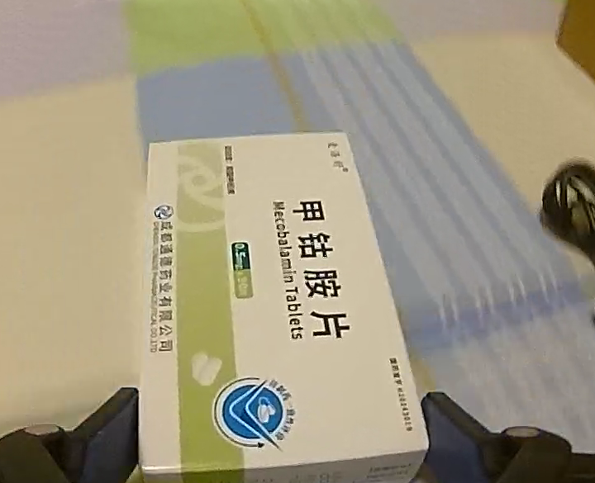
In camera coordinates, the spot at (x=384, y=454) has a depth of one hundred thirty-six millimetres.
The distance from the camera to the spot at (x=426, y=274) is two hundred eleven millimetres.
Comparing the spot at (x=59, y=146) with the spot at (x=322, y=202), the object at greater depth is the spot at (x=59, y=146).
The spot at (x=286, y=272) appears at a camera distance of one hundred seventy millimetres.
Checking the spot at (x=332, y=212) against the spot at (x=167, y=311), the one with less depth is the spot at (x=167, y=311).
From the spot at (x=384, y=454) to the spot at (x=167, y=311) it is sixty-seven millimetres.
